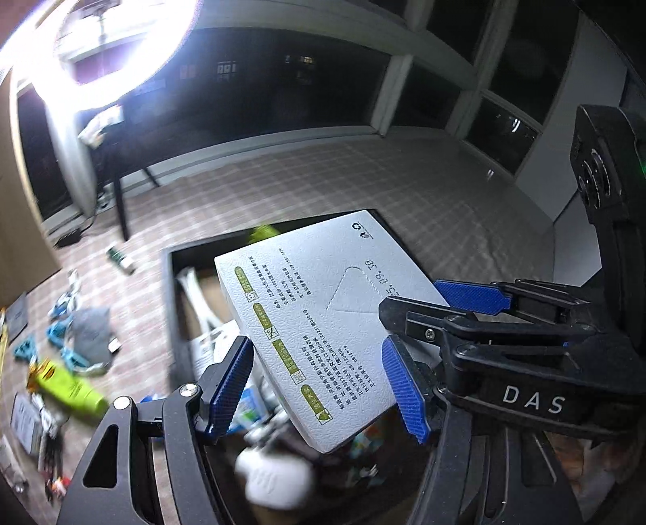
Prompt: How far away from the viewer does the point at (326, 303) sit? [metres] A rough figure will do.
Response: Estimated at 0.12 m.

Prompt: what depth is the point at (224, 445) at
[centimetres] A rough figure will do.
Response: It's roughly 17 cm from the lens.

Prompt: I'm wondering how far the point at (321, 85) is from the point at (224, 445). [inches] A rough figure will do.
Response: About 27 in, straight-line.

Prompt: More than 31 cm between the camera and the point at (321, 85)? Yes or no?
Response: yes

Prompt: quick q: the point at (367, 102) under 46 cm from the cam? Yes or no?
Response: no

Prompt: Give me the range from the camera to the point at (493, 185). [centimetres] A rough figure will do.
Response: The camera is 76 cm from the point at (493, 185).

